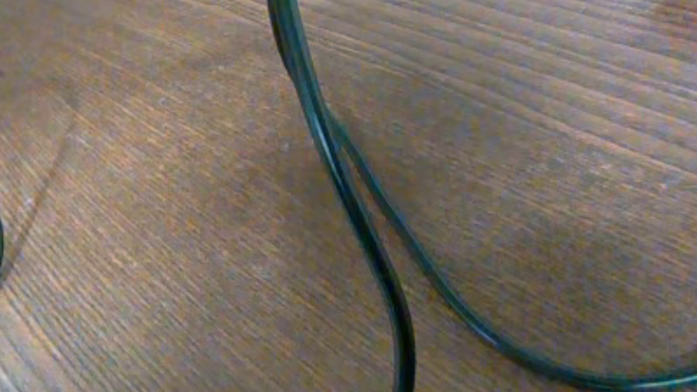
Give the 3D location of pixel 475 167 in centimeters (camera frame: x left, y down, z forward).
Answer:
(-3.6, -0.8, 17.1)

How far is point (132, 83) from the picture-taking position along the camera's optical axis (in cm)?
24.3

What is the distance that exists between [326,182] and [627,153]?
0.273ft

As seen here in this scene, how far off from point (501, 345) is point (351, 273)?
0.04 meters

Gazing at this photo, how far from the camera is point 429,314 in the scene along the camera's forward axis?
0.15 m

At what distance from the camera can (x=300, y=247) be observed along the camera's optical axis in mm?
171

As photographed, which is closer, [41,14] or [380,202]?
[380,202]

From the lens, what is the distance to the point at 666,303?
137 millimetres

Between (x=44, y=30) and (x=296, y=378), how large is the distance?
0.828ft

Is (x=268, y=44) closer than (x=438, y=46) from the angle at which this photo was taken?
No

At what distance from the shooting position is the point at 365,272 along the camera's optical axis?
16.1 centimetres

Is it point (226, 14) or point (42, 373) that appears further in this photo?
point (226, 14)

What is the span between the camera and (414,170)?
0.18 metres

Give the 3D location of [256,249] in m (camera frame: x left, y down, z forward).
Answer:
(0.029, 0.017, 0.175)

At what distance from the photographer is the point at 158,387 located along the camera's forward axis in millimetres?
156

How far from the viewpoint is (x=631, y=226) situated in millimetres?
149

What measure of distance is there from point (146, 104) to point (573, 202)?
16.6 centimetres

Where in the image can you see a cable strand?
(403, 354)
